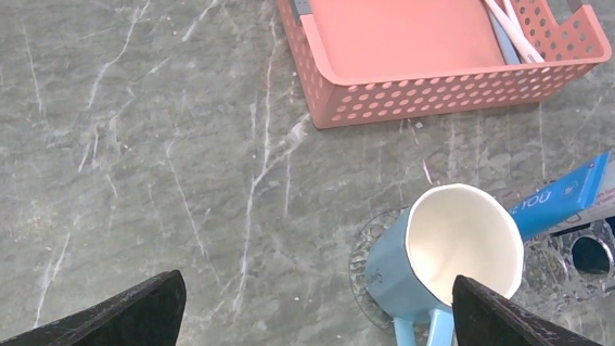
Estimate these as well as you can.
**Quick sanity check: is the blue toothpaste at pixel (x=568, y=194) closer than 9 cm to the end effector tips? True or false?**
false

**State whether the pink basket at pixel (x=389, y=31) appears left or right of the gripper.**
right

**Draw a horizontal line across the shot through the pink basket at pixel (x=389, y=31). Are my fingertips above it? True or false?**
false

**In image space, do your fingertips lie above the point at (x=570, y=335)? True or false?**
true

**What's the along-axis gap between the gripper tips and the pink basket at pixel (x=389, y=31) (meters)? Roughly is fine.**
0.38 m

